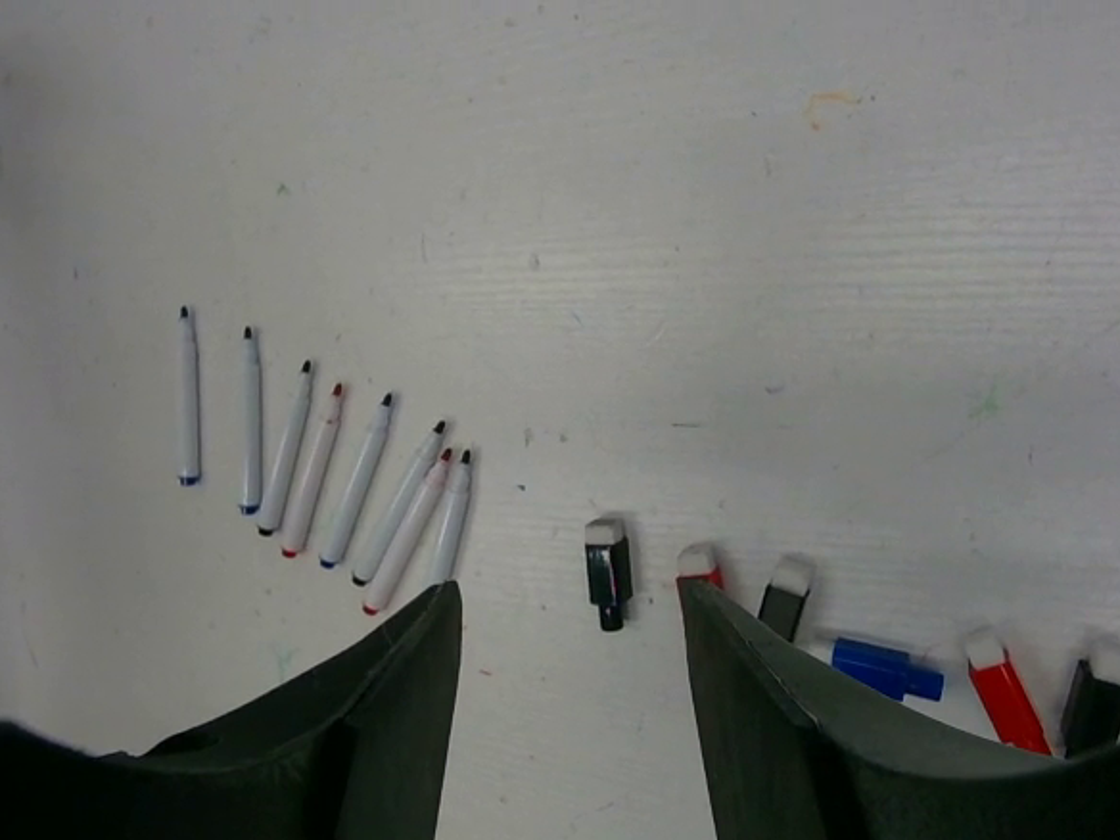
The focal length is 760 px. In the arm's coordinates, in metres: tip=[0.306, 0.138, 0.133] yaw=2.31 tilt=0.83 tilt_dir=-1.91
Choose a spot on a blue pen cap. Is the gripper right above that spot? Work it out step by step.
Blue pen cap: at (890, 672)
Going straight down, the gripper lands at: (738, 470)
Gap right in the image ≈ 0.053 m
Gap up in the image ≈ -0.058 m
Image right, in the arm's axes = (cos(yaw), sin(yaw)) = (cos(2.31), sin(2.31)) = (-0.674, 0.739)
Image up, in the arm's axes = (-sin(yaw), cos(yaw)) = (-0.739, -0.674)
Move = gap right × image right + gap up × image up = 0.053 × (-0.674, 0.739) + (-0.058) × (-0.739, -0.674) = (0.007, 0.078) m
New position = tip + move = (0.306, 0.138) + (0.007, 0.078) = (0.313, 0.216) m
Length of the move = √(0.007² + 0.078²) = 0.078 m
Lined up (within 0.02 m)? 0.078 ≥ 0.02, so no
